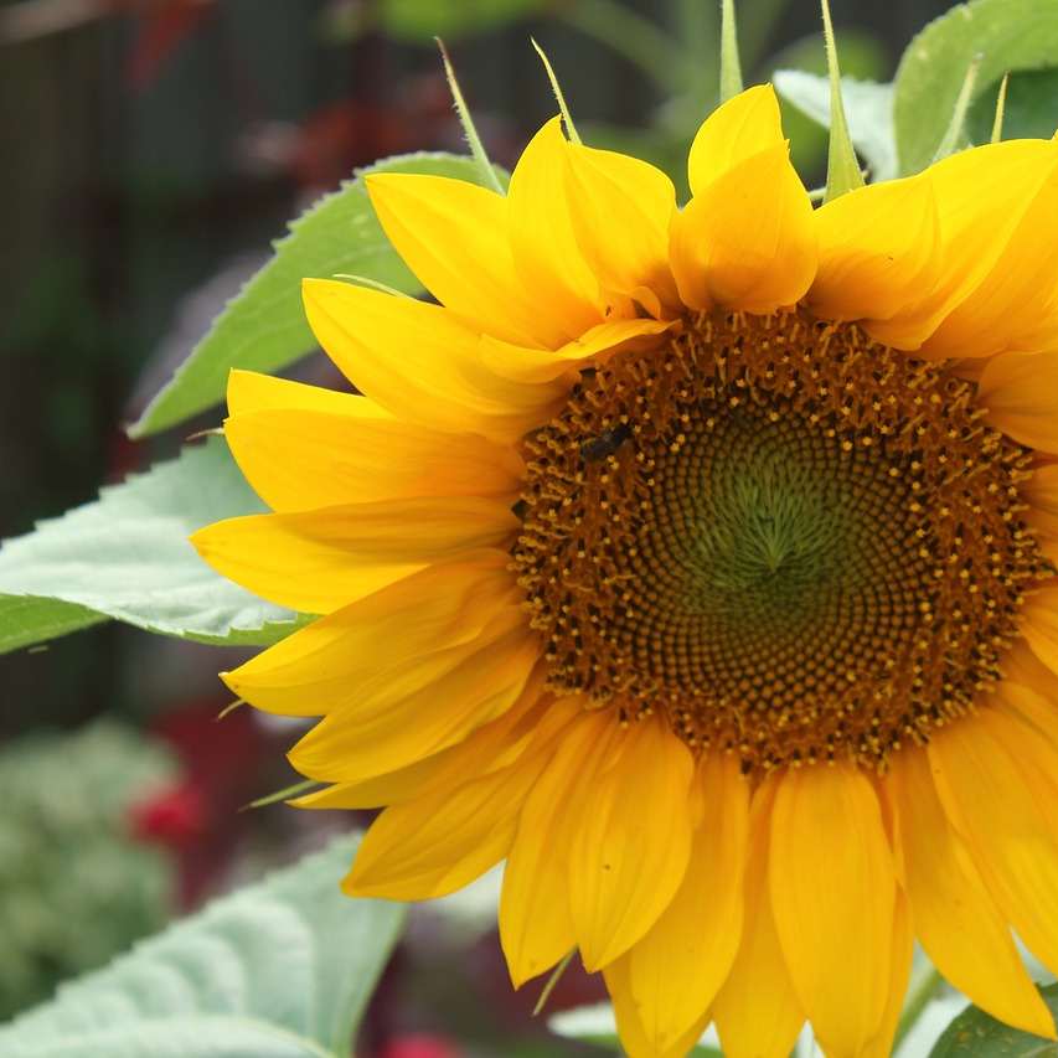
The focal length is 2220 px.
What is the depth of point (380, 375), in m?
0.38
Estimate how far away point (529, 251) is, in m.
0.37
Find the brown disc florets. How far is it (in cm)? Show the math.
Location: (774, 541)
Endpoints: (526, 502), (1031, 578)
Size in the image = √((1031 - 526)² + (578 - 502)²) = 511 px
True size ≈ 10.1 cm
Depth = focal length × true size / size in the image = 2220 × 10.1 / 511 = 43.9 cm
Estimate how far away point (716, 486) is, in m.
0.44
